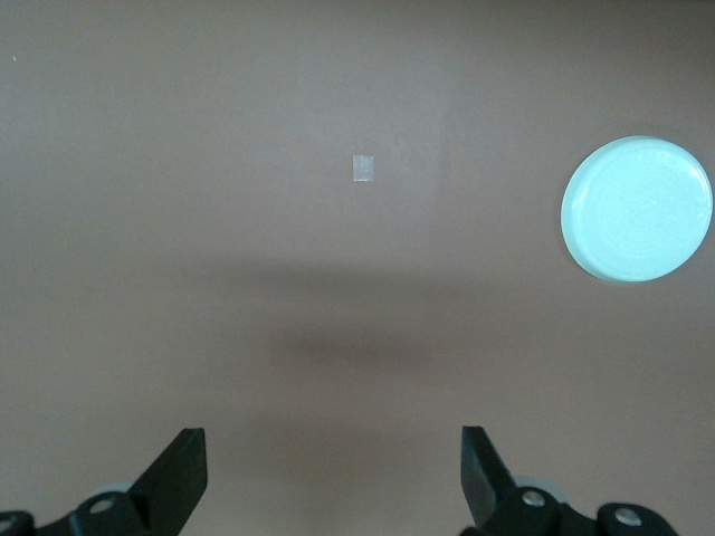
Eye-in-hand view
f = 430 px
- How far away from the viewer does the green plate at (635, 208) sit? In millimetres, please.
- Estimated at 513 millimetres.
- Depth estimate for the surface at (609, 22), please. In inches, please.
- The surface at (609, 22) sits about 19.4 inches away.
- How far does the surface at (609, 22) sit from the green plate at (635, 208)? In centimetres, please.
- Best guess: 21.5 centimetres.
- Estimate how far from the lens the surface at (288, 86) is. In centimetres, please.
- It's 50.7 centimetres away.
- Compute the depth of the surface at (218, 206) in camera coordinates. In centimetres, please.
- 53.1 centimetres from the camera.
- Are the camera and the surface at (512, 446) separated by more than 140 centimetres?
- No
